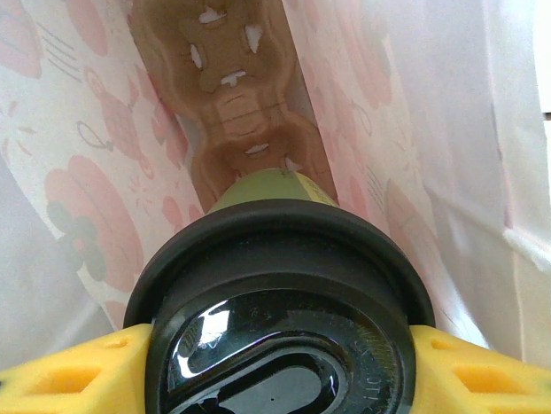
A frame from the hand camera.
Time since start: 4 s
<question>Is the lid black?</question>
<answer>Yes, it's black.</answer>
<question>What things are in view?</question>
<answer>A black-lidded cup, yellow gripper fingers, a brown moulded cardboard holder and pale material with a pink print.</answer>
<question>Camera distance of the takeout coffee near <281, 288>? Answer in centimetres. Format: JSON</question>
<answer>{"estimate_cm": 7.4}</answer>
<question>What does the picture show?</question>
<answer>Yellow gripper fingers hold a cup with a shiny black lid above a brown moulded cardboard holder, between pale sides with a pink print.</answer>
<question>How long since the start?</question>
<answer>4 seconds.</answer>
